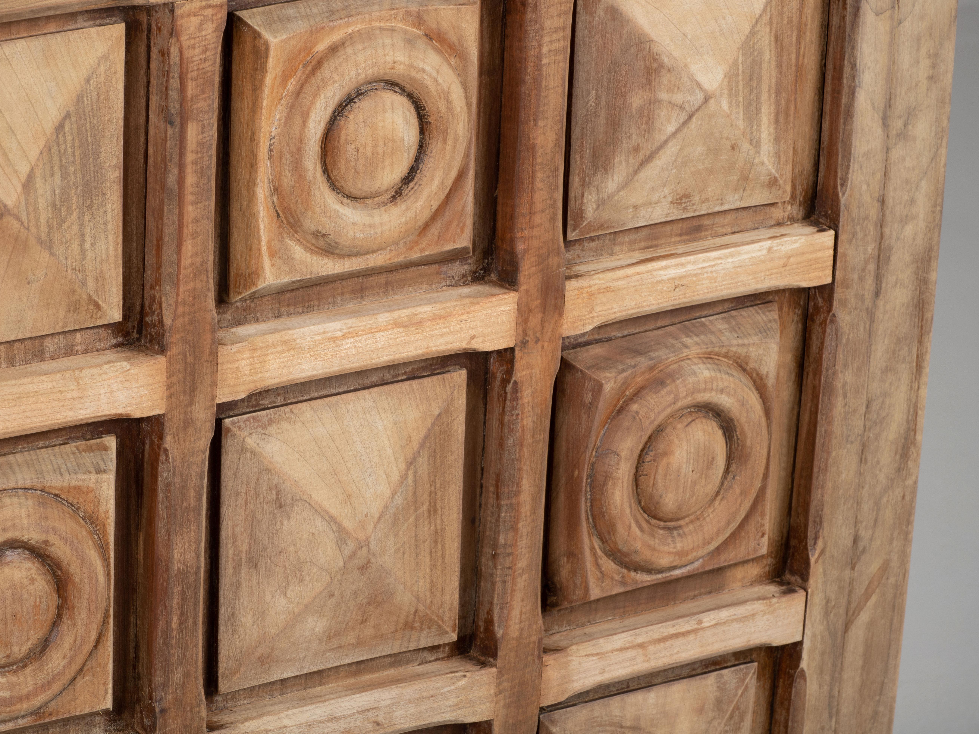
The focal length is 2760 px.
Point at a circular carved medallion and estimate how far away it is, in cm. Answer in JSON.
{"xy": [367, 140], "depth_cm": 98.9}
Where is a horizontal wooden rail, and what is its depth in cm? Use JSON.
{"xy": [322, 344], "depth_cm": 99.3}
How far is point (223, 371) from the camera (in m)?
0.977
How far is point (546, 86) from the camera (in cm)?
100.9
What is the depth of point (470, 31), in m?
1.001
